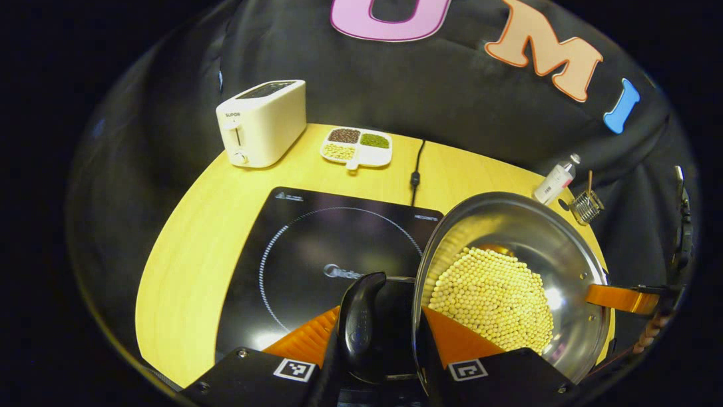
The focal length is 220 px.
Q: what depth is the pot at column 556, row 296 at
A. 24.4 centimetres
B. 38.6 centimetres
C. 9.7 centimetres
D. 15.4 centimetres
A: D
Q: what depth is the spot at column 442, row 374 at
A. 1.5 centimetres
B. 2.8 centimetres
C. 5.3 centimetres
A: C
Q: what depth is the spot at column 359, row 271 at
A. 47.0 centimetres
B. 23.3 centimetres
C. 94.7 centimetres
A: B
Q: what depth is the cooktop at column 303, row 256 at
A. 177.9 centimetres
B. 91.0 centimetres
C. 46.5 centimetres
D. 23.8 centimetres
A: D
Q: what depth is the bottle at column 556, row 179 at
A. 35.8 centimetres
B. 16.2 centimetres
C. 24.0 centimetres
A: A
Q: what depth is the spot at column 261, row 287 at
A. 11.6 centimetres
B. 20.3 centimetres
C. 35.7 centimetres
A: B
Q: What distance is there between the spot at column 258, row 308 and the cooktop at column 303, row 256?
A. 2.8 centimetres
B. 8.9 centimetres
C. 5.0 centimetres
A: B
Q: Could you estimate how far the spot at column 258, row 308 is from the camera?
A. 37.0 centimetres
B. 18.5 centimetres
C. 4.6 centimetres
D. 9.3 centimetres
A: B
